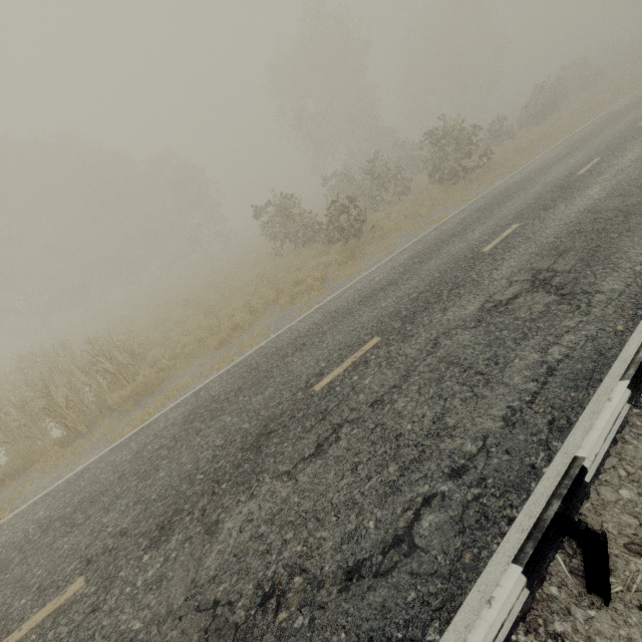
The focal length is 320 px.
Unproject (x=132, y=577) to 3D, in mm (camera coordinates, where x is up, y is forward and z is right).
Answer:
(-3194, 4000, -2344)

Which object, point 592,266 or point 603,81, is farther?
point 603,81

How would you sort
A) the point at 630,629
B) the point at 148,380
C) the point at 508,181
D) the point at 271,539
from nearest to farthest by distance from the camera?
the point at 630,629 → the point at 271,539 → the point at 148,380 → the point at 508,181

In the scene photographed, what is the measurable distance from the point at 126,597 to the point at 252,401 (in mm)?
3268

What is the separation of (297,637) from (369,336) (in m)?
4.87

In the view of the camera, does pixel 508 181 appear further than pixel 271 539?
Yes

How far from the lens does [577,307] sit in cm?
518

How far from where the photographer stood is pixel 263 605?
10.4ft

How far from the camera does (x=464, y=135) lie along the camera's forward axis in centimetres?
1788

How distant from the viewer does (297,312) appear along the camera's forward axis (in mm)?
10766

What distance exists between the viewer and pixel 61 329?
32.0m

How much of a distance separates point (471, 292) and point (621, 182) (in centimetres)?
630

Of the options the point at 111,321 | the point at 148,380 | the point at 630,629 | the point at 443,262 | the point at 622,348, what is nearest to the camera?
the point at 630,629

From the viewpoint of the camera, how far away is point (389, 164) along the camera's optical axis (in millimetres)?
28906

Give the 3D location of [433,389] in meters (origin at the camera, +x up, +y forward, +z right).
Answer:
(-1.03, 4.80, 1.69)

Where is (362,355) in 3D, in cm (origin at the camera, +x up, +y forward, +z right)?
(-68, 632, 82)

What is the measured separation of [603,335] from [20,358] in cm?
2226

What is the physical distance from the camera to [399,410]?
470cm

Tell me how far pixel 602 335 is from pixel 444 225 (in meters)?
8.49

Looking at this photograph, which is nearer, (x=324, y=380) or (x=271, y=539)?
(x=271, y=539)

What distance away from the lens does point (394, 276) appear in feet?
30.9
